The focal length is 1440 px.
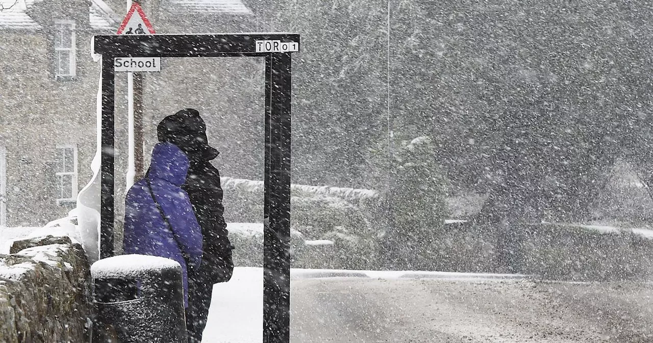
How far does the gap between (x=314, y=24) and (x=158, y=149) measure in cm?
2863

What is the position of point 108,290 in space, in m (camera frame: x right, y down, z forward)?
(-1.12, 0.61, 7.42)

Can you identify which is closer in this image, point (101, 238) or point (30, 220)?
point (101, 238)

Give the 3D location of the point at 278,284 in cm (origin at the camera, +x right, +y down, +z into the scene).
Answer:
(-28, 66, 843)

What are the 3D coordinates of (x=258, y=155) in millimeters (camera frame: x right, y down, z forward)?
(-1743, -401, 37219)

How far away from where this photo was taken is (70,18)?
121ft

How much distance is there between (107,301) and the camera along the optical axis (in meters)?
7.48

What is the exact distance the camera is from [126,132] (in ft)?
87.8

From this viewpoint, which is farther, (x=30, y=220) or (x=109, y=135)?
(x=30, y=220)

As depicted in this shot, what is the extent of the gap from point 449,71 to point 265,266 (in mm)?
25696

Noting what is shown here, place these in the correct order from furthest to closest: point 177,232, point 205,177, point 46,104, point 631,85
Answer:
point 46,104
point 631,85
point 205,177
point 177,232

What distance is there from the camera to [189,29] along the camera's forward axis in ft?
124

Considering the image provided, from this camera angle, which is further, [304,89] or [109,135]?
[304,89]

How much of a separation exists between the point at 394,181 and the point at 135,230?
2275cm

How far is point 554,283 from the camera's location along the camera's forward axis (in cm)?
2819

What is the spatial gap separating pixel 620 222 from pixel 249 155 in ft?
35.8

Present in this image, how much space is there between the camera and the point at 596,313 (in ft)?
64.7

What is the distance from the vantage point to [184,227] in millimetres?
7949

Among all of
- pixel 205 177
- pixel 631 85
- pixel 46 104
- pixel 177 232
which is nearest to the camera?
pixel 177 232

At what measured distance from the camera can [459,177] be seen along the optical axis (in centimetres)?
3172

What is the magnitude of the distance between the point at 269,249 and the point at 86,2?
2959 cm

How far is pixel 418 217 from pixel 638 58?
5.79 metres

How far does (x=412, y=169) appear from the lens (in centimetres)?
2928
